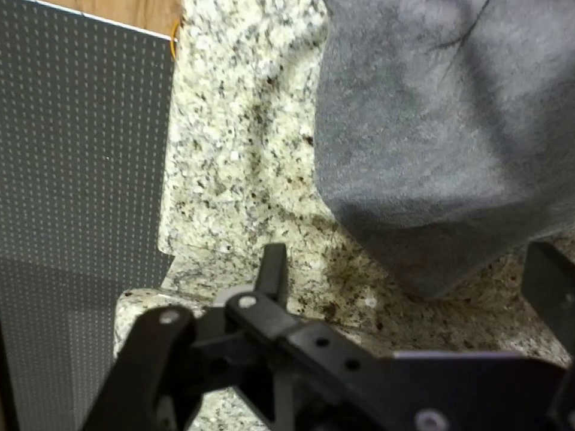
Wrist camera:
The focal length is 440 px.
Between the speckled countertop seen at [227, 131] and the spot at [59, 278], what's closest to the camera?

the speckled countertop seen at [227, 131]

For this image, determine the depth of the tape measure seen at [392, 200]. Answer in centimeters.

I can't answer that: there isn't a tape measure in the photo.

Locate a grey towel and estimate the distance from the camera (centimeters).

[480, 131], 38 cm

